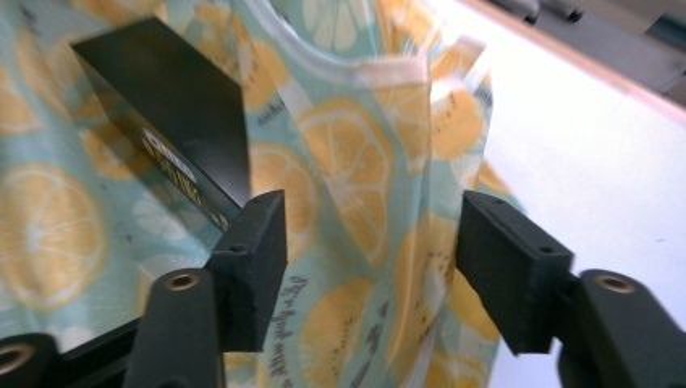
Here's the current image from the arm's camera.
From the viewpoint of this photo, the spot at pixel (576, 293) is 65mm away.
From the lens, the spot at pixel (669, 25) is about 1051mm away.
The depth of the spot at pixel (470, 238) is 91mm.
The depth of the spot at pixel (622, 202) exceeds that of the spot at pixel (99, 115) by 61mm.
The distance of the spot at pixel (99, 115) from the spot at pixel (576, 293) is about 242mm.
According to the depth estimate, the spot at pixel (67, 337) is 119mm from the camera.
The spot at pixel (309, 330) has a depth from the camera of 102mm.
